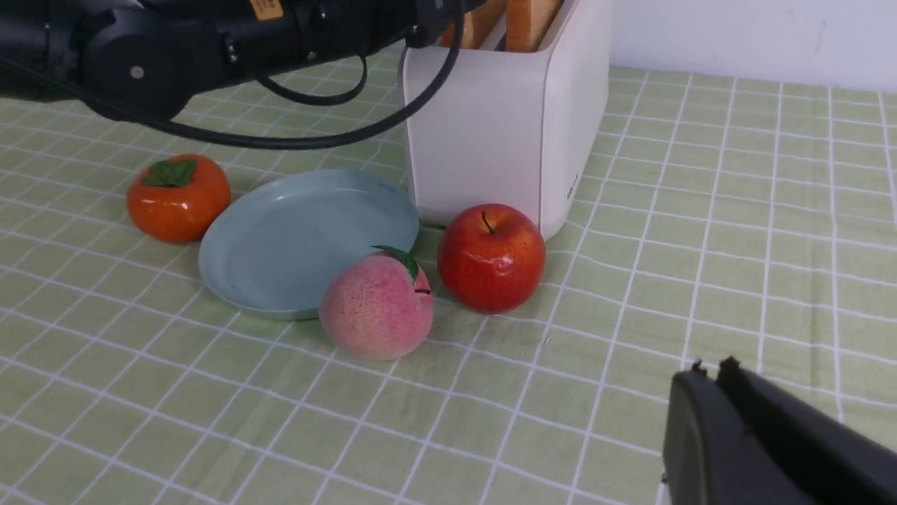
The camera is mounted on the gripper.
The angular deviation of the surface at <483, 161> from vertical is 2 deg.
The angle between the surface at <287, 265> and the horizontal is 1 deg.
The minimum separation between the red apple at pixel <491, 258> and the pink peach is 1.2 cm.
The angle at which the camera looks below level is 41 deg.
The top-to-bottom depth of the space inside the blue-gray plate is 1.6 cm.
